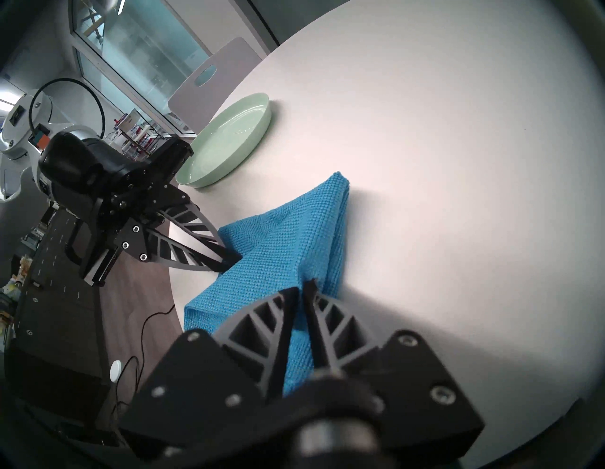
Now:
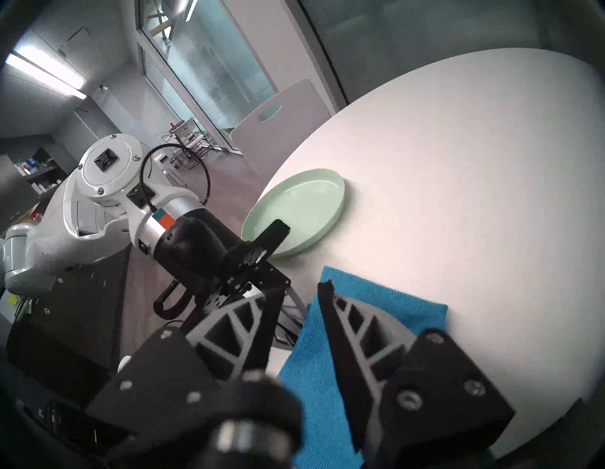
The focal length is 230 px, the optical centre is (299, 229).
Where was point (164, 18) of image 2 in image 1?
[96, 17]
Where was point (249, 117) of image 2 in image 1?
[185, 83]
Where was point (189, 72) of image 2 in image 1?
[125, 62]
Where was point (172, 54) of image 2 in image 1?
[107, 49]
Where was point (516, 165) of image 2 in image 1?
[429, 45]
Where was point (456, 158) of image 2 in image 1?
[372, 55]
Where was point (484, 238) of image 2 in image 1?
[399, 103]
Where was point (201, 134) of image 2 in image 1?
[148, 125]
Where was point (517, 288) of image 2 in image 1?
[438, 131]
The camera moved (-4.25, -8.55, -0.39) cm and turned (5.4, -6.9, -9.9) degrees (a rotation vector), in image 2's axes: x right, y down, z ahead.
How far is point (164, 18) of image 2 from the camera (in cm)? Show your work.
Same point in image 1: (96, 17)
Lens distortion: too large to triangulate
Estimated depth ≈ 203.4 cm
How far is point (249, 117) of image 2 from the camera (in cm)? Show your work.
Same point in image 1: (185, 83)
Lens distortion: too large to triangulate
Estimated depth ≈ 94.2 cm
